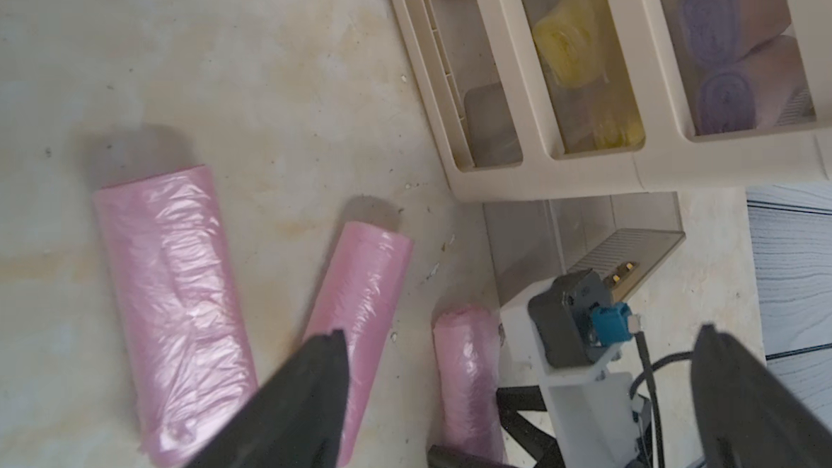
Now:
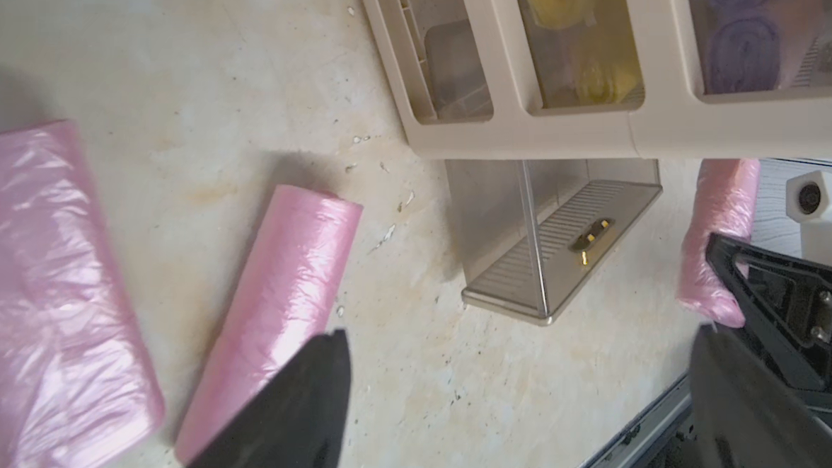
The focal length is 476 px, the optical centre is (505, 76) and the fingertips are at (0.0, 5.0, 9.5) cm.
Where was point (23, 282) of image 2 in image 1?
[175, 285]
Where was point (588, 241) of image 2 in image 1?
[614, 281]
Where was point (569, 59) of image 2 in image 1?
[590, 114]
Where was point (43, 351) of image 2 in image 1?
[184, 340]
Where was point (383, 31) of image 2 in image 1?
[430, 94]
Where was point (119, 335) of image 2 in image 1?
[234, 333]
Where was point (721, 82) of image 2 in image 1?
[710, 125]
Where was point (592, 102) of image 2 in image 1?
[606, 147]
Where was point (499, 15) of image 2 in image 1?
[525, 78]
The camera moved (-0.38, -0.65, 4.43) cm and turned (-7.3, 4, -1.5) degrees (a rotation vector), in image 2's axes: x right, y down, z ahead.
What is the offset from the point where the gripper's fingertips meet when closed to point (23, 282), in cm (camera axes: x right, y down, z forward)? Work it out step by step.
Match in image 1: (175, 285)
Lens distortion: small
With the camera's turn undone = (175, 285) rotated by (7.3, -4, 1.5) degrees = (136, 216)
Disparity in x = 136 - 23 = 113 px
Pixels from centre = 136 - 505 = -369 px
Depth = (focal length * move right - pixels from centre * move ahead) / disparity = (476 * (-0.38) - (-369) * 4.43) / 113 = (-180.88 - (-1634.67)) / 113 = 1453.79 / 113 = 12.9 cm
Right of the camera ≈ -13.1 cm
Down from the camera ≈ 5.2 cm
From the fingertips = (right, down, depth) - fingertips = (-13.1, 5.2, 12.9) - (0.0, 5.0, 9.5) = (-13.1, 0.2, 3.4) cm
Between the fingers? no
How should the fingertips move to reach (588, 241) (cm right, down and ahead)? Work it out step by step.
Match in image 1: (614, 281)
Lens distortion: small, but non-square pixels can throw off triangulation
Estimated depth ≈ 32.8 cm
Right of the camera ≈ 5.7 cm
Down from the camera ≈ 10.6 cm
From the fingertips = (right, down, depth) - fingertips = (5.7, 10.6, 32.8) - (0.0, 5.0, 9.5) = (5.7, 5.6, 23.3) cm
Between the fingers? no
